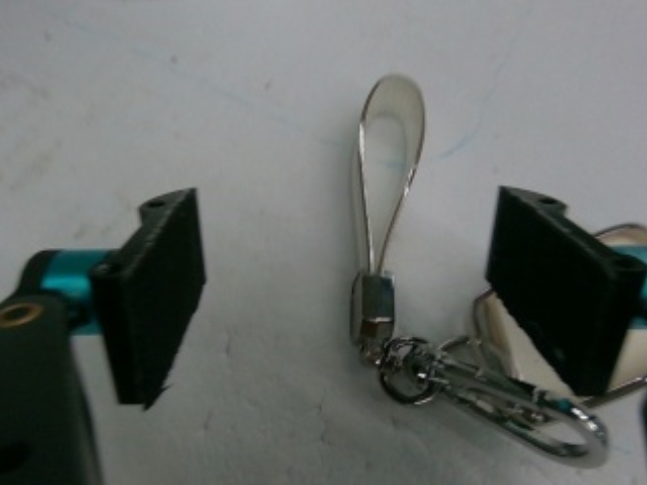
### How far is the point at [589, 81] from where the picture was taken (inches)?
7.2

### How far is the keychain seen at [385, 304] from where the picture was taken (inches)?
4.3

### How far is the point at [73, 67] from where the picture was taken (inches)?
6.2

### How far is the point at [174, 296] from where the picture was taken (inches)?
3.4

### How far is the point at [227, 433] from where the picture was taken (inches)?
4.1

